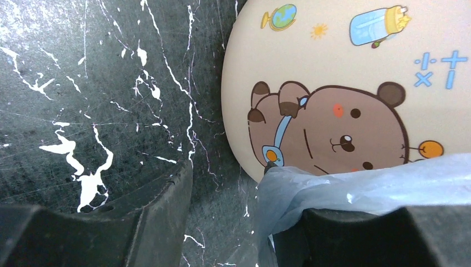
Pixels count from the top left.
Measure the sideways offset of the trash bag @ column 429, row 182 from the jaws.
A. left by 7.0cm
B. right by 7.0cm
B
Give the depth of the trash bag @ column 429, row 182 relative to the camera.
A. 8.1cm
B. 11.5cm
A
